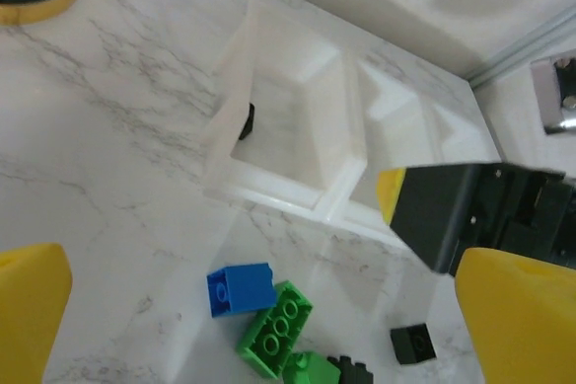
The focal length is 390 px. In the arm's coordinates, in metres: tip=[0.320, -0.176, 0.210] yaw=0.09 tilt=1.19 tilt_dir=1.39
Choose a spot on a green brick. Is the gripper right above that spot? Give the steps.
Green brick: at (265, 345)
Spot straight below the gripper: (84, 342)
Error right in the picture ≈ 0.125 m
Error up in the picture ≈ 0.007 m
Picture right, in the arm's axes = (cos(yaw), sin(yaw)) = (cos(0.09), sin(0.09)) = (0.996, 0.090)
Picture up, in the arm's axes = (-sin(yaw), cos(yaw)) = (-0.090, 0.996)
Move = error right × picture right + error up × picture up = 0.125 × (0.996, 0.090) + 0.007 × (-0.090, 0.996) = (0.124, 0.018) m
New position = tip + move = (0.320, -0.176) + (0.124, 0.018) = (0.444, -0.158) m
Distance to move = √(0.124² + 0.018²) = 0.125 m
Lined up (within 0.02 m)? 0.125 ≥ 0.02, so no
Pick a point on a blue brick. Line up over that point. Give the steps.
Blue brick: at (239, 289)
Spot straight below the gripper: (84, 342)
Error right in the picture ≈ 0.089 m
Error up in the picture ≈ 0.038 m
Picture right, in the arm's axes = (cos(yaw), sin(yaw)) = (cos(0.09), sin(0.09)) = (0.996, 0.090)
Picture up, in the arm's axes = (-sin(yaw), cos(yaw)) = (-0.090, 0.996)
Move = error right × picture right + error up × picture up = 0.089 × (0.996, 0.090) + 0.038 × (-0.090, 0.996) = (0.085, 0.046) m
New position = tip + move = (0.320, -0.176) + (0.085, 0.046) = (0.405, -0.130) m
Distance to move = √(0.085² + 0.046²) = 0.097 m
Lined up to begin with (within 0.02 m)? 0.097 ≥ 0.02, so no
